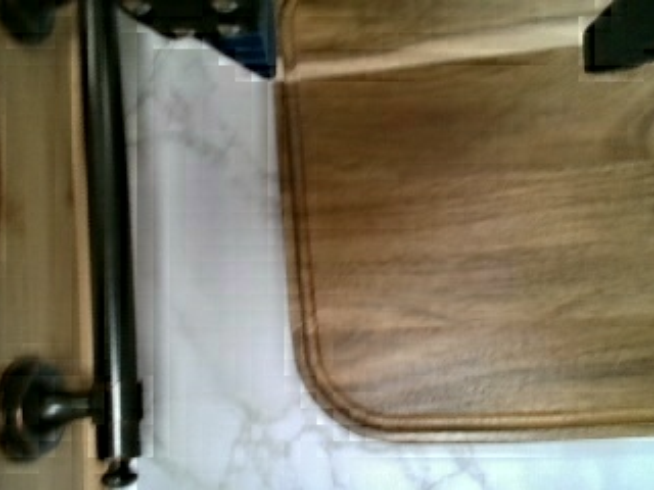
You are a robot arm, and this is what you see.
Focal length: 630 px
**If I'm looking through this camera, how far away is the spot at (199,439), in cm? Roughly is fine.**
38 cm

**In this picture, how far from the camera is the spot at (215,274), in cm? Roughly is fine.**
39 cm

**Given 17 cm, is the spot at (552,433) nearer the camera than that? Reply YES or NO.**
NO

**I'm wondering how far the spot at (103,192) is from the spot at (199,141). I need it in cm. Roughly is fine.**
11 cm

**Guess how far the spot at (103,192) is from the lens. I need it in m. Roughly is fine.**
0.31 m

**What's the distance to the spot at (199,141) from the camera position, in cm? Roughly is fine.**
41 cm

